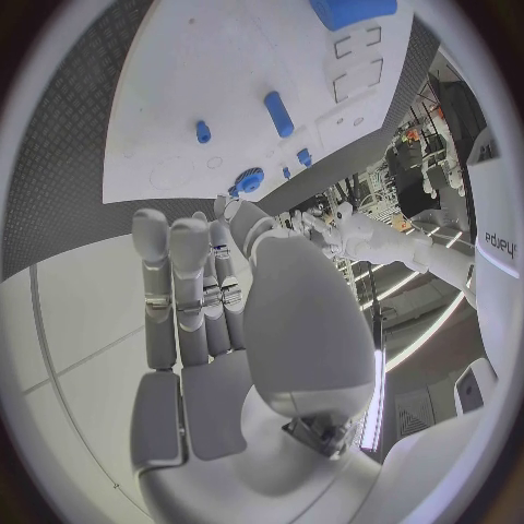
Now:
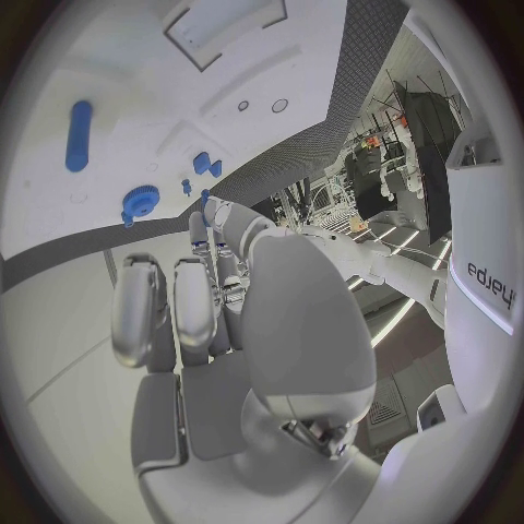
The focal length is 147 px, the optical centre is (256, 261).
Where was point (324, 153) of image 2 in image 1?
[375, 153]
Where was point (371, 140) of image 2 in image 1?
[411, 133]
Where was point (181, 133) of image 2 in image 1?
[300, 133]
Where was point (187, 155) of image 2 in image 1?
[296, 149]
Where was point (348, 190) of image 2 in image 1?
[390, 187]
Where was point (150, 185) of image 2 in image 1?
[259, 167]
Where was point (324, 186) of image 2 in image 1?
[366, 181]
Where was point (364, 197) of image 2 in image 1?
[406, 193]
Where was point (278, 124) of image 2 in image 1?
[353, 133]
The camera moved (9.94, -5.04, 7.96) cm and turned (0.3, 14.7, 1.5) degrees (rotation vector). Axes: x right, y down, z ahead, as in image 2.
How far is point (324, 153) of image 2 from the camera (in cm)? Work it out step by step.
Match in image 1: (375, 153)
Lens distortion: too large to triangulate
Depth ≈ 37.4 cm
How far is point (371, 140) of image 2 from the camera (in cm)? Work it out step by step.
Match in image 1: (411, 133)
Lens distortion: too large to triangulate
Depth ≈ 100.3 cm
